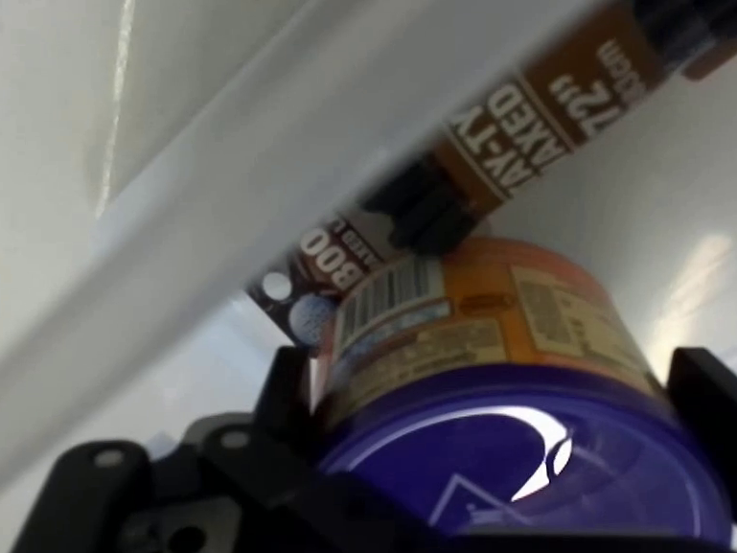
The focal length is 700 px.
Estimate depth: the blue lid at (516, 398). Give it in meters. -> 0.120 meters from the camera.
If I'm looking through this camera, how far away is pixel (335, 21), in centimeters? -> 17.6 centimeters, roughly.
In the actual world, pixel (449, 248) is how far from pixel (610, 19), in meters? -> approx 0.058 meters
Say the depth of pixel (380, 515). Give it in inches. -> Roughly 3.5 inches from the viewpoint.
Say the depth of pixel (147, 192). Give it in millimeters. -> I'd estimate 201 millimeters.
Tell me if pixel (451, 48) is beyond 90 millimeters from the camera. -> Yes.
